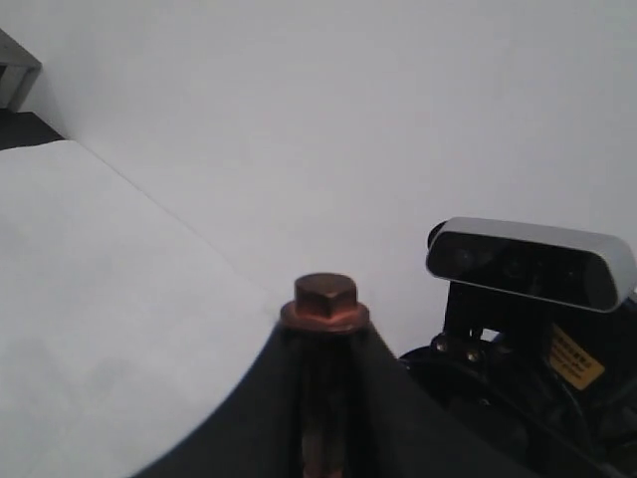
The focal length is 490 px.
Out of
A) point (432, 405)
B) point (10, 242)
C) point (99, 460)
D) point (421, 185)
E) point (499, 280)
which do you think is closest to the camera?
point (432, 405)

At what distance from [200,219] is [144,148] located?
123 mm

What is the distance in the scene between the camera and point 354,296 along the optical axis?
11.1cm

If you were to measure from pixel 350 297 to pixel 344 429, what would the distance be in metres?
0.028

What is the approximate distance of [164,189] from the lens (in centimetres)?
69.4

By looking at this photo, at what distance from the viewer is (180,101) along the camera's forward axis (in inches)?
25.68

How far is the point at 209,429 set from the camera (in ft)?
0.238

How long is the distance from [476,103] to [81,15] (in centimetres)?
51.7

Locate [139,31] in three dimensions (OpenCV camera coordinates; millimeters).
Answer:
(-231, -240, 638)

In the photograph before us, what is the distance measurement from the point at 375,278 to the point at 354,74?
0.874 ft

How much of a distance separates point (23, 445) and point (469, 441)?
1.254 ft

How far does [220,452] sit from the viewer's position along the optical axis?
6.6 cm

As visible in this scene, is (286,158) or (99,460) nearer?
(99,460)

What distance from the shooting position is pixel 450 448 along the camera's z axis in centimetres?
6.7

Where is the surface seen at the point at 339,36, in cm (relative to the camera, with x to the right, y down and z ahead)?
(2.4, -21.5, 58.6)

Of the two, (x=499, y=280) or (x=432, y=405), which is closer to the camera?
(x=432, y=405)

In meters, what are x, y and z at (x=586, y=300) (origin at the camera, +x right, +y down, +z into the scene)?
(0.092, 0.028, 0.171)

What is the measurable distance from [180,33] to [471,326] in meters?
0.558

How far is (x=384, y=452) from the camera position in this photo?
0.066 m

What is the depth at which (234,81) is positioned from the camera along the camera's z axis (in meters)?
0.629

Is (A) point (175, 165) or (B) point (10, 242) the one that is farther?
(A) point (175, 165)

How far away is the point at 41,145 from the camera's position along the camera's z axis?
25.01 inches

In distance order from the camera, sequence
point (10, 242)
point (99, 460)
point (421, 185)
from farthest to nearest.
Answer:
point (421, 185) → point (10, 242) → point (99, 460)
